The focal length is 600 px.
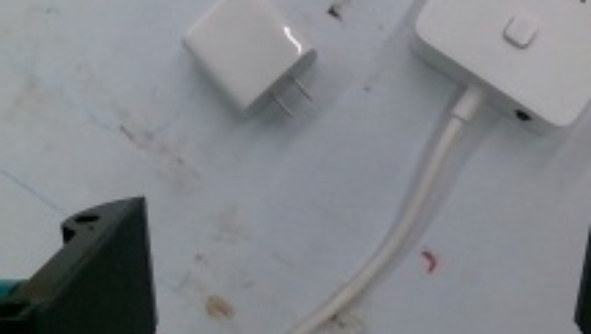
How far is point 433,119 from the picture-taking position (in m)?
0.30

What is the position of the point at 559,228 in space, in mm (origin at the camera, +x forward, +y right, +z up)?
(285, 130, -30)

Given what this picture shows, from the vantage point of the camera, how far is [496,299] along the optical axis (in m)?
0.29

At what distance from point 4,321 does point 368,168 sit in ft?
0.80

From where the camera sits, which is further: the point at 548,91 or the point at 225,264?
the point at 225,264

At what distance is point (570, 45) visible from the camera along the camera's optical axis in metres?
0.27

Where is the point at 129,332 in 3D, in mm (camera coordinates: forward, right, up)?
(97, -27, -27)

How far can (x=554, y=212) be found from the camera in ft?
0.94

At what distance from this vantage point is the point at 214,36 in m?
0.29

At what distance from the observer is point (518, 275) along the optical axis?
286 millimetres

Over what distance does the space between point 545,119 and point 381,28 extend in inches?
3.66

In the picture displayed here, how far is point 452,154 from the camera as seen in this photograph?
11.62 inches

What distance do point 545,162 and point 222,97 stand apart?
0.543 feet

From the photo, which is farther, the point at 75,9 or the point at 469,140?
the point at 75,9

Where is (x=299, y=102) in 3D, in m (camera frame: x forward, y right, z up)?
(0.308, 0.002, 0.032)

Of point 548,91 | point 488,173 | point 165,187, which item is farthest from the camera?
point 165,187

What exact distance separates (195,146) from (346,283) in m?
0.10

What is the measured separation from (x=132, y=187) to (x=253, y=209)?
0.07 m

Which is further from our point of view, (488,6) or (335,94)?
(335,94)

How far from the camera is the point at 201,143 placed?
313 millimetres

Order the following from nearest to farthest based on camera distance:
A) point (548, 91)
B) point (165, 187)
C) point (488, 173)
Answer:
point (548, 91), point (488, 173), point (165, 187)

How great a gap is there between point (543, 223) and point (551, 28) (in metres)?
0.09

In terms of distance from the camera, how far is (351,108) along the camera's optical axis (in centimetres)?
30.4
